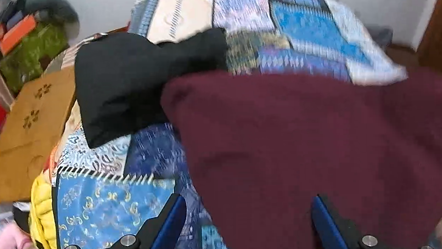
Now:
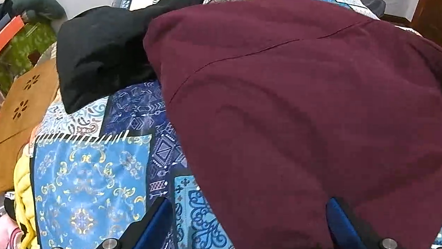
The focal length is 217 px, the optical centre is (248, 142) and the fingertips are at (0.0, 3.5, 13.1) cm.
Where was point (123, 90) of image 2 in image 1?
[145, 130]
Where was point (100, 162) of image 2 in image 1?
[125, 201]
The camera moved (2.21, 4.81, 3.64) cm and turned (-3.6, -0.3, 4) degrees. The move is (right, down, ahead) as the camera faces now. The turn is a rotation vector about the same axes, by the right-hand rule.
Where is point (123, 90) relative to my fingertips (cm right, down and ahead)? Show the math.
In image 1: (145, 130)
Lens distortion: too large to triangulate
Estimated depth: about 26.2 cm
Right of the camera: about -17.7 cm
Down from the camera: about -7.3 cm
From the fingertips = (right, down, depth) - fingertips = (-17.7, -7.3, 26.2) - (0.0, 3.5, 13.1) = (-17.7, -10.8, 13.1) cm
Would the fingertips close on that exact spot? no
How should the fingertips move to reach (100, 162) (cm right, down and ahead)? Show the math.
In image 1: (125, 201)
Lens distortion: too large to triangulate
Estimated depth: about 21.2 cm
Right of the camera: about -17.7 cm
Down from the camera: about 2.4 cm
From the fingertips = (right, down, depth) - fingertips = (-17.7, 2.4, 21.2) - (0.0, 3.5, 13.1) = (-17.7, -1.1, 8.1) cm
Would the fingertips close on that exact spot? no
